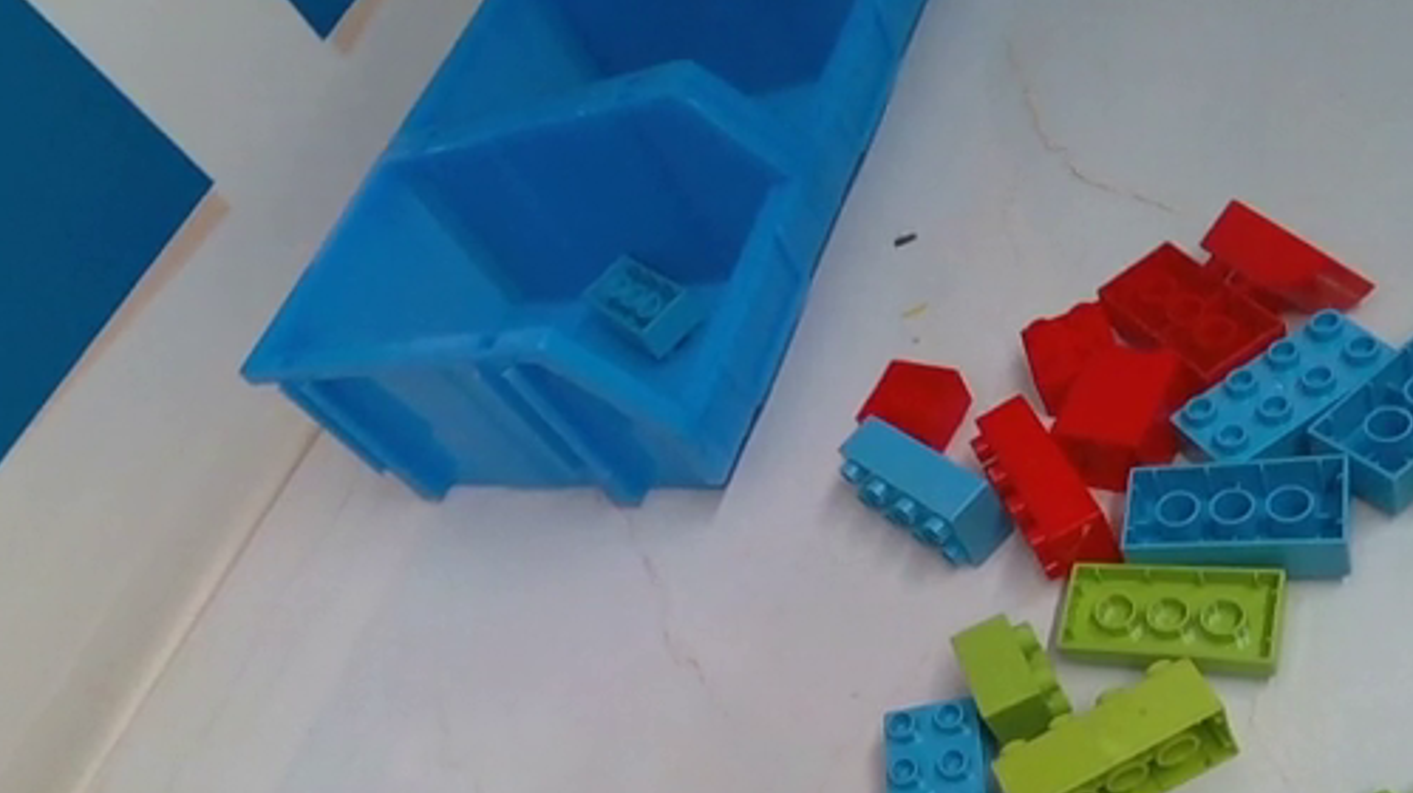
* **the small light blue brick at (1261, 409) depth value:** 35.4 cm
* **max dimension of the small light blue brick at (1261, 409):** 6.4 cm
